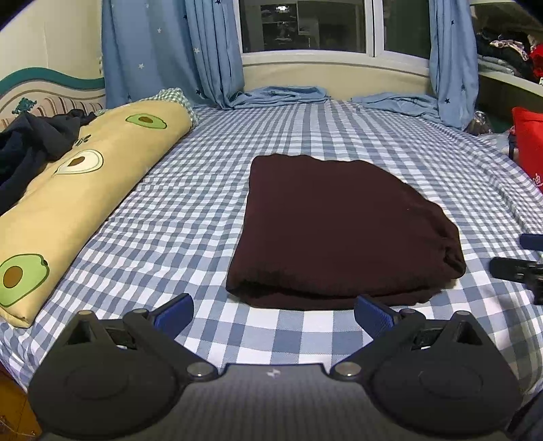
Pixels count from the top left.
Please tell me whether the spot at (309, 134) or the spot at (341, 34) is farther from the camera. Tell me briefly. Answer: The spot at (341, 34) sits farther back.
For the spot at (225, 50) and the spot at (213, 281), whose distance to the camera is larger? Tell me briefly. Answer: The spot at (225, 50) is the farther one.
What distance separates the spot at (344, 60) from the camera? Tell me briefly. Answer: About 115.8 centimeters.
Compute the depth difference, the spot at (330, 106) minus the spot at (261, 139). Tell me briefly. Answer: About 38.2 centimeters further away.
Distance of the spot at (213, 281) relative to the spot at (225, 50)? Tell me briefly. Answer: Roughly 124.9 centimeters in a straight line.
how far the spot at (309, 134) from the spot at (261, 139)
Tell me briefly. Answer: ~15.9 centimeters
